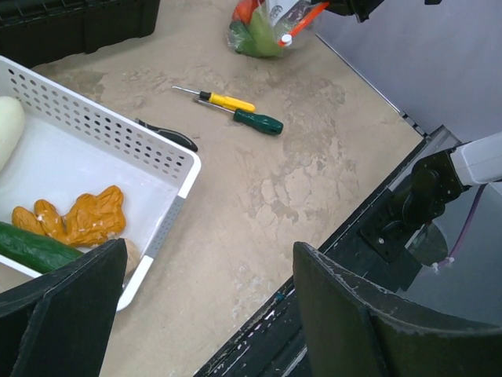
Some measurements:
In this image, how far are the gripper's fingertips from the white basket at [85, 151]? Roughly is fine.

Around 38cm to the white basket at [85, 151].

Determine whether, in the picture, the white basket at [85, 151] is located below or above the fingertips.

In the picture, the white basket at [85, 151] is above the fingertips.

